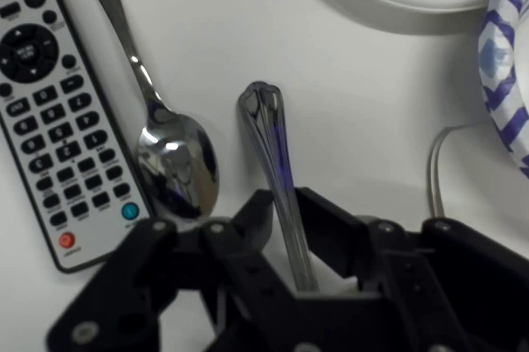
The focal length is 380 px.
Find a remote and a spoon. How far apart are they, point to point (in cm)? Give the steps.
Remote: at (70, 152), depth ≈ 17.2 cm
Spoon: at (176, 158), depth ≈ 16.8 cm
Offset in the image plane ≈ 4.9 cm
Depth offset = 17.2 - 16.8 = 0.4 cm
Straight-line distance = √(offset in the image plane² + depth offset²) = √(4.9² + 0.4²) = 4.9 cm
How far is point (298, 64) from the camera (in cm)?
19.8
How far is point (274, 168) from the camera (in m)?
0.165
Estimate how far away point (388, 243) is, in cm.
11.0
